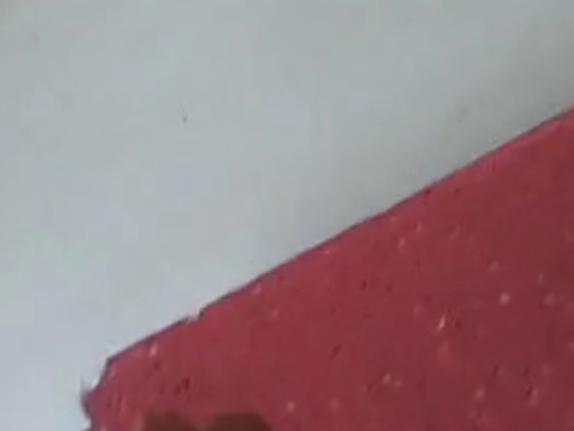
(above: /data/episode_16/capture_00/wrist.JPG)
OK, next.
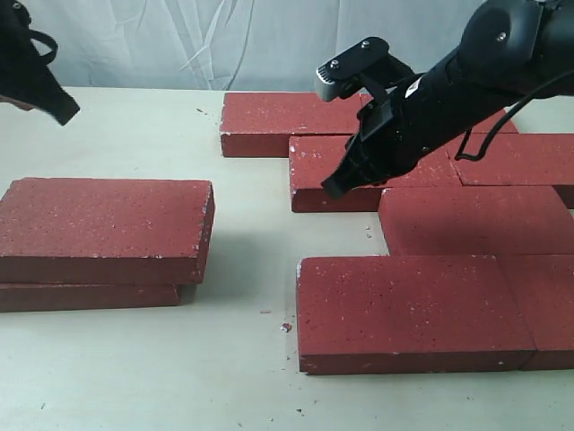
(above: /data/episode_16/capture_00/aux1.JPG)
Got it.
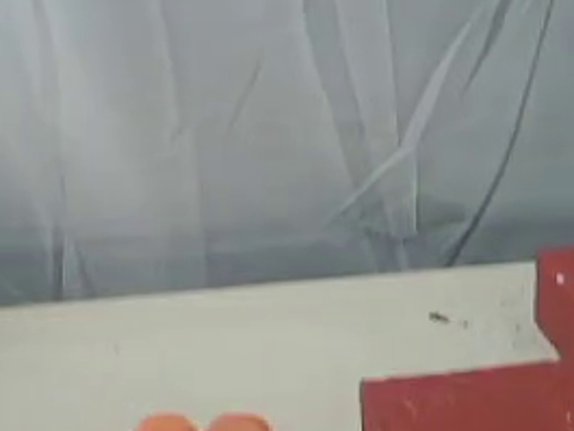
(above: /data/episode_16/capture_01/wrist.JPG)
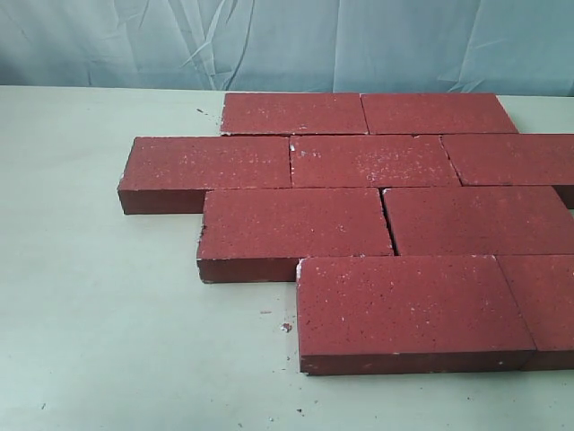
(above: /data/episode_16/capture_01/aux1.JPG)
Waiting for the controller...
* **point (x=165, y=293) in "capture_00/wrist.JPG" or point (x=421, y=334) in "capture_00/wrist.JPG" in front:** point (x=421, y=334) in "capture_00/wrist.JPG"
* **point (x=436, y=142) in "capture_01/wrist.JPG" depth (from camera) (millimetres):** 760
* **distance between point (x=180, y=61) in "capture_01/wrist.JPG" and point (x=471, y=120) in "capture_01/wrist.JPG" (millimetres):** 206
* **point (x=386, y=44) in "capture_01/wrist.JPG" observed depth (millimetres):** 728
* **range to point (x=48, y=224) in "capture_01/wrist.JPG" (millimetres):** 756
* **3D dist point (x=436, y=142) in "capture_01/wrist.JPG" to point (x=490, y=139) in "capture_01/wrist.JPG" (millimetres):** 38
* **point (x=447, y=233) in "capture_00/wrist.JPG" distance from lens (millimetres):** 246
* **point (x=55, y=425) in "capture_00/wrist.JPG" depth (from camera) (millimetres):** 391
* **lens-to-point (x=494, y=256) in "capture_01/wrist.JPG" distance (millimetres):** 799
